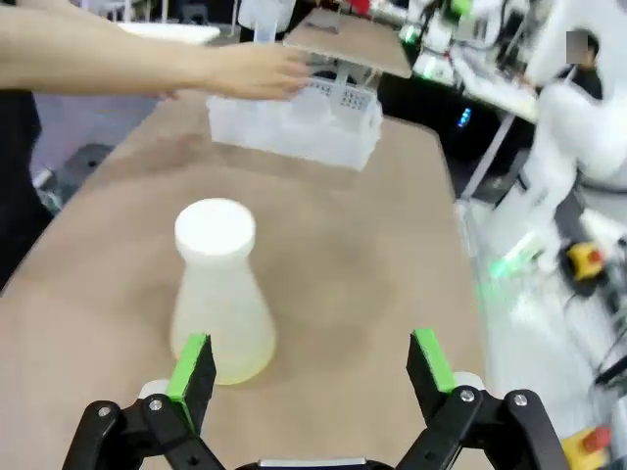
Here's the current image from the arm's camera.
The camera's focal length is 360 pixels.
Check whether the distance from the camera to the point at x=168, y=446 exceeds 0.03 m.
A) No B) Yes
B)

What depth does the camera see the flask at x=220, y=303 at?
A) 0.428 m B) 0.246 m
B)

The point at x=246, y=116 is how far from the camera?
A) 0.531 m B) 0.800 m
A)

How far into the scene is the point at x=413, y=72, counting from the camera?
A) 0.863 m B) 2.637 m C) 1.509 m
C)

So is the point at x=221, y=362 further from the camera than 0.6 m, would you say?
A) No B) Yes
A)

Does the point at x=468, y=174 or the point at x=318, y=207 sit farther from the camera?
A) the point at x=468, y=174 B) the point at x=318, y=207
A)

